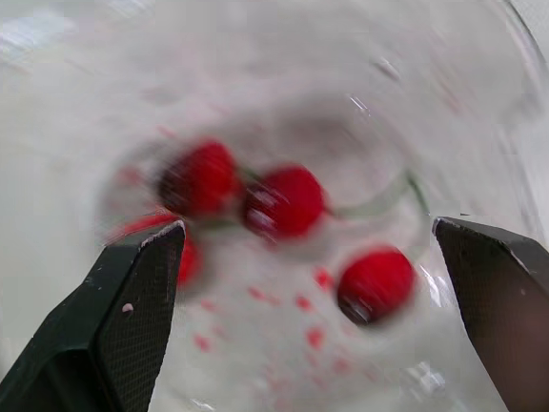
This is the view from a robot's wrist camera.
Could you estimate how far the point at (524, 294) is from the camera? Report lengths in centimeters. 6.6 cm
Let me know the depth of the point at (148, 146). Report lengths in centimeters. 14.6 cm
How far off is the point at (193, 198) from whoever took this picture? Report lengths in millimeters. 144 mm
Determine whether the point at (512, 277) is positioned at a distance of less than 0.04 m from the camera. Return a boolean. False
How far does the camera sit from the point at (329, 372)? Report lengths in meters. 0.142 m
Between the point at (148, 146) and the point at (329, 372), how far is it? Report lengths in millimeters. 111 mm
